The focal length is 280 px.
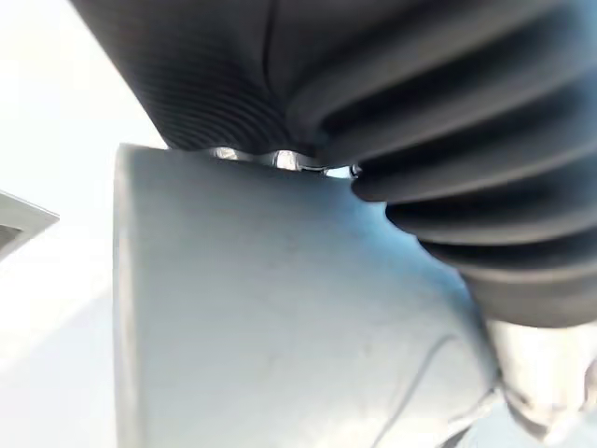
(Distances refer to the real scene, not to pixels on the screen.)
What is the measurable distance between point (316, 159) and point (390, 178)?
0.068ft

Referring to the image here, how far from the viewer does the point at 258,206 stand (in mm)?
81

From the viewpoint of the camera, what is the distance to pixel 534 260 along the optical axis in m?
0.062

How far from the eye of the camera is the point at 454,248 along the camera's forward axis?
7.2 centimetres

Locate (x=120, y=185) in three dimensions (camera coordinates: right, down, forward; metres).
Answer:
(-0.049, -0.012, 0.075)

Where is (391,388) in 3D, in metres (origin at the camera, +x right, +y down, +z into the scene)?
(0.021, 0.039, 0.071)

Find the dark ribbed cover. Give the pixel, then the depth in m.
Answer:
(420, 140), 0.059 m

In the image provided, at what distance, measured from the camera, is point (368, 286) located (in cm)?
7.8

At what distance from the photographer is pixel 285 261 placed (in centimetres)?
7.5

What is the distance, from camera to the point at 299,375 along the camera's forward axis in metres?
0.062

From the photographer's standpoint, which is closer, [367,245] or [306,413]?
[306,413]

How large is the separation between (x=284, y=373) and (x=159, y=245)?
42 mm

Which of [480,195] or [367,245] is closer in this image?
[480,195]

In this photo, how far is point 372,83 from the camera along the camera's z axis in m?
0.056

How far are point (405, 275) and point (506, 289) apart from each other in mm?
25

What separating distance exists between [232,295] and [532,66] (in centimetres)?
7.2

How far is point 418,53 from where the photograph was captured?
50 millimetres
